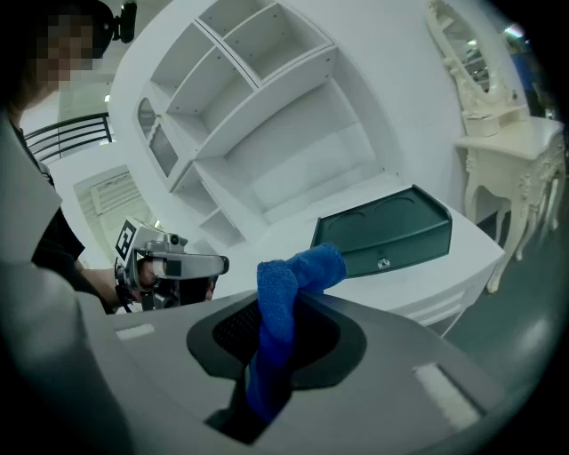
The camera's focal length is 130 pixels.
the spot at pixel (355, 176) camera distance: 589 millimeters
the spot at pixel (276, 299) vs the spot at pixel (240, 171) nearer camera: The spot at pixel (276, 299)
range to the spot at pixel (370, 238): 203 millimeters
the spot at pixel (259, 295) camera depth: 83 millimeters
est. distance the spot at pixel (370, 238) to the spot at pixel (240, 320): 221 millimeters
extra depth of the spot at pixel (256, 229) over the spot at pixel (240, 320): 666 millimeters
